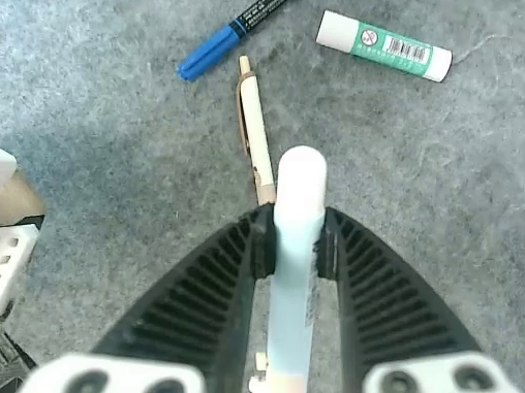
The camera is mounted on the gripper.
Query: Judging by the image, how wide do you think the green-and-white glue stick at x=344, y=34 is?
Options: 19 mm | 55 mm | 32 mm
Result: 19 mm
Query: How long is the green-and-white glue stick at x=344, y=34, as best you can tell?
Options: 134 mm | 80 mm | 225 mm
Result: 80 mm
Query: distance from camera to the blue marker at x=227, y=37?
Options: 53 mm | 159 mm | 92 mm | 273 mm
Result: 273 mm
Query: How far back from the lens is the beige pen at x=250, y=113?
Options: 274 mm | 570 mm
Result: 274 mm
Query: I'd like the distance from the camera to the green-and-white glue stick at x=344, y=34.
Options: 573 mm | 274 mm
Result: 274 mm
